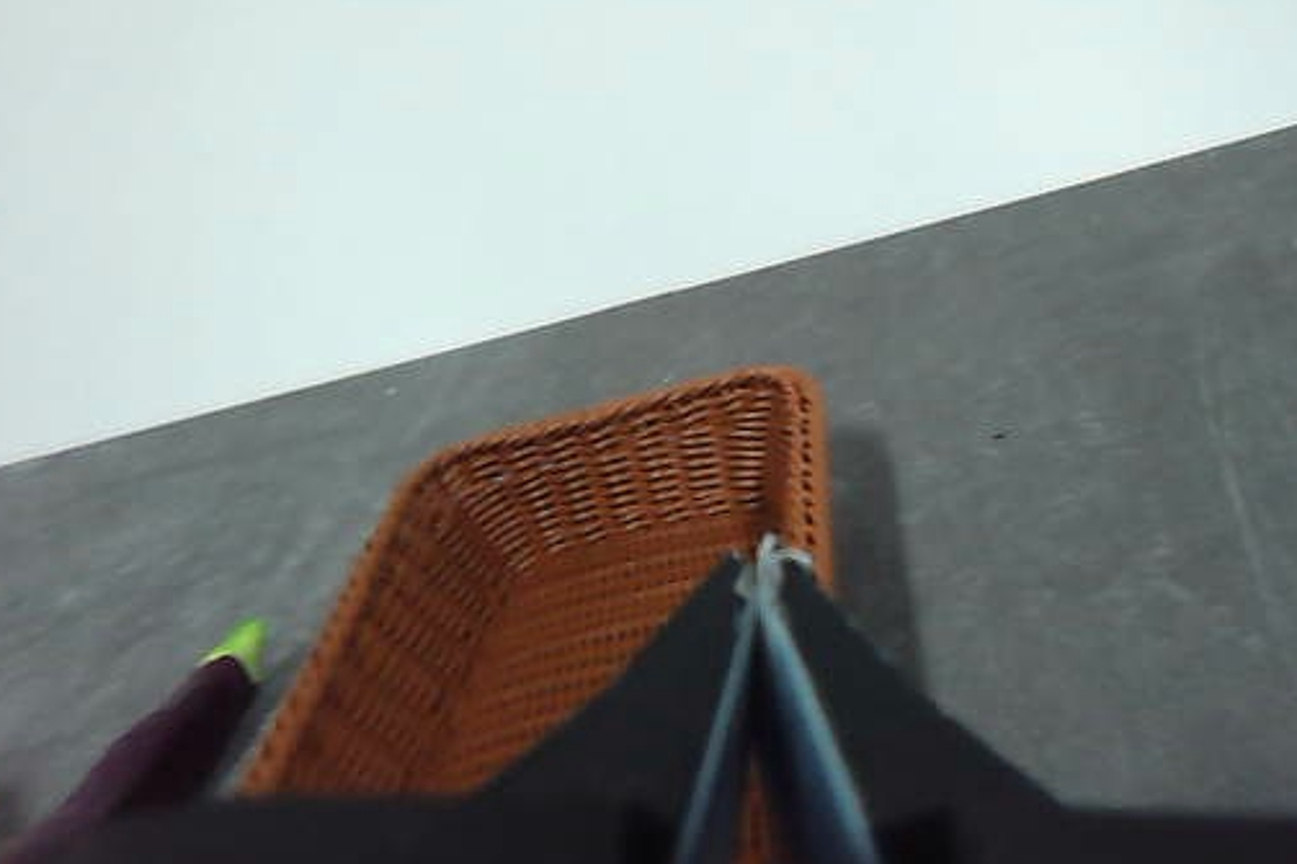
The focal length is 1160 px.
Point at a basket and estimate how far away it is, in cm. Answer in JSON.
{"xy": [571, 576], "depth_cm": 50.8}
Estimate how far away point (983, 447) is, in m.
0.528
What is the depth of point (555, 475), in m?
0.518
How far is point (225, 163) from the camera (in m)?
0.751
